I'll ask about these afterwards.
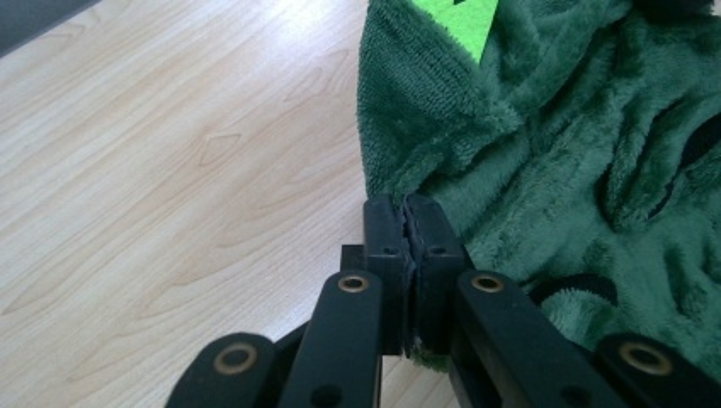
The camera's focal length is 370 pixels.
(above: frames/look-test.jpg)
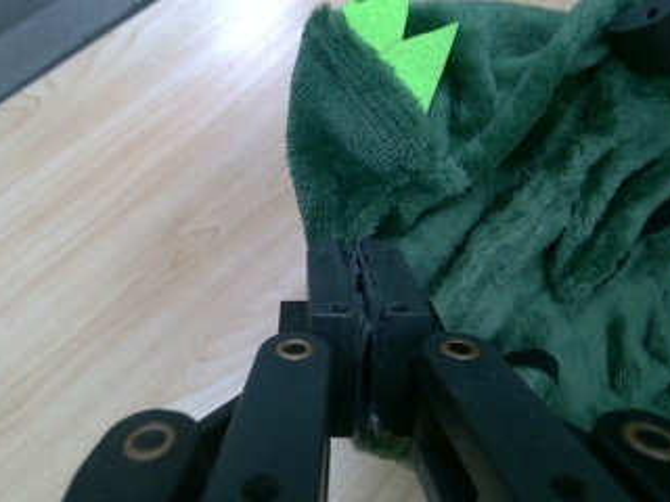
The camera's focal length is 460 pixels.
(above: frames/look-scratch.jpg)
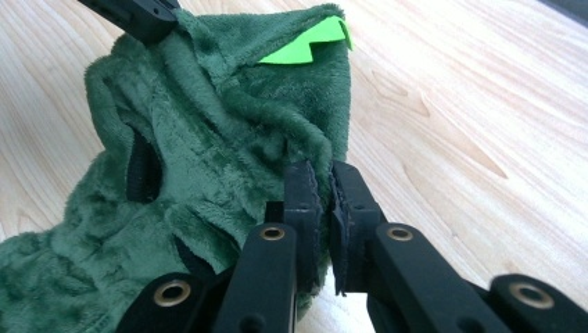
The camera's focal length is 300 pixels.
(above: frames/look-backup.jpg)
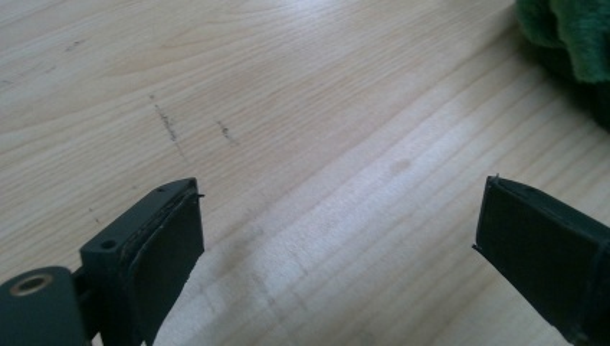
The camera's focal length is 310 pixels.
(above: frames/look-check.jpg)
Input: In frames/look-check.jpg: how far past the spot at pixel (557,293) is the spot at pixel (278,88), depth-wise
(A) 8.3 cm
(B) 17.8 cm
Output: (A)
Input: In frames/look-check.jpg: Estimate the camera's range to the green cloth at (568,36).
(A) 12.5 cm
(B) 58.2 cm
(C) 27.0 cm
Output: (A)
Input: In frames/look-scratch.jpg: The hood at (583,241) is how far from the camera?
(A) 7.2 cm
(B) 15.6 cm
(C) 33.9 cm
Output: (B)
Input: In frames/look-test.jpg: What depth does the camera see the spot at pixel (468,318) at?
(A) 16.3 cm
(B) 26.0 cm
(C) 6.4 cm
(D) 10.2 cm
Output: (C)
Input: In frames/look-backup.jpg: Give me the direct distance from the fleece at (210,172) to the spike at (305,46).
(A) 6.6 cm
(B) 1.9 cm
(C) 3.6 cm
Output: (A)
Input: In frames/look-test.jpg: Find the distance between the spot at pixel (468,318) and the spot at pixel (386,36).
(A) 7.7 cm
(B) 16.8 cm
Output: (A)
